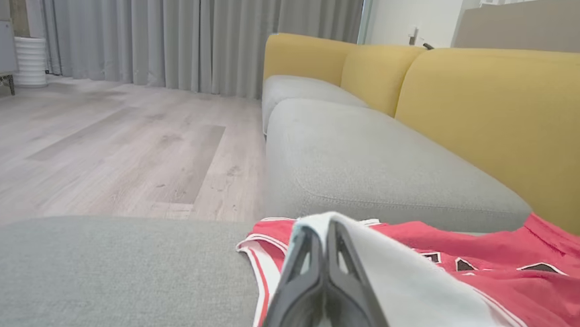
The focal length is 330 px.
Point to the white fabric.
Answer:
(429, 312)

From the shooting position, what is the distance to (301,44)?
2.82 m

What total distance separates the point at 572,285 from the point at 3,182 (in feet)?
5.17

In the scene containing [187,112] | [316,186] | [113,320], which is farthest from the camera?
[187,112]

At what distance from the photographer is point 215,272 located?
0.942 feet

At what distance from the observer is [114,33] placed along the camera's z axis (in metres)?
3.37

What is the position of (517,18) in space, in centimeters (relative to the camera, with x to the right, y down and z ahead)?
(91.3, -58.5, 128.8)

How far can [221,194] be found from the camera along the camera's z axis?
1.31 m

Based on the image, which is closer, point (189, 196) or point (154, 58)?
point (189, 196)

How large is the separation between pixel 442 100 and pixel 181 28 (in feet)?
9.54

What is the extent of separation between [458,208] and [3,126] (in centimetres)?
213.7

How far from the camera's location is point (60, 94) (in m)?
2.63

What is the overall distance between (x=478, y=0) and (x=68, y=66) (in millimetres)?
3537

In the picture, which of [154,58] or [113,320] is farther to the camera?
[154,58]

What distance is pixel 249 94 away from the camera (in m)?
3.64

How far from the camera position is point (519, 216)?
624mm

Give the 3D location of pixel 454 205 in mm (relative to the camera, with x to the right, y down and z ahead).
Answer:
(322, 80, 609)

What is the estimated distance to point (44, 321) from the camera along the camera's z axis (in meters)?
0.22
